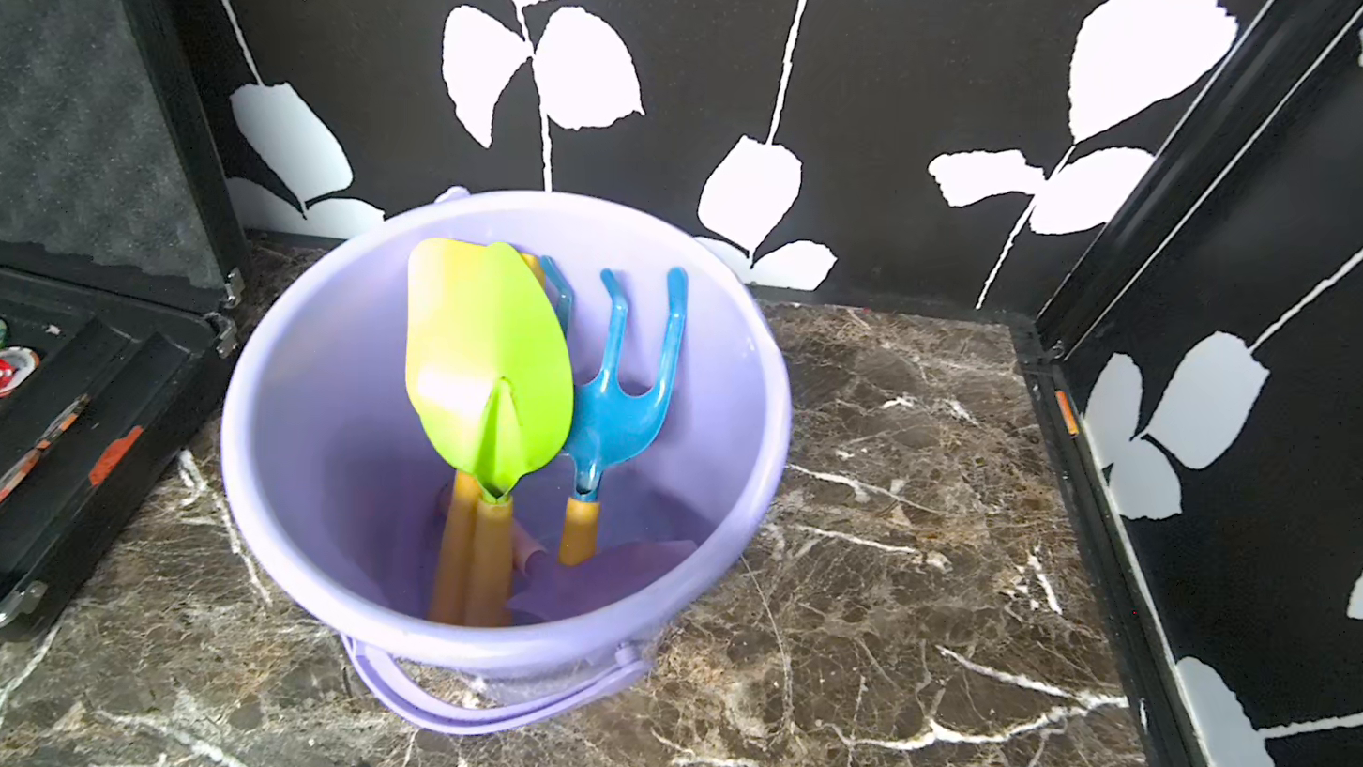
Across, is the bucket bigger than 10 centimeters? yes
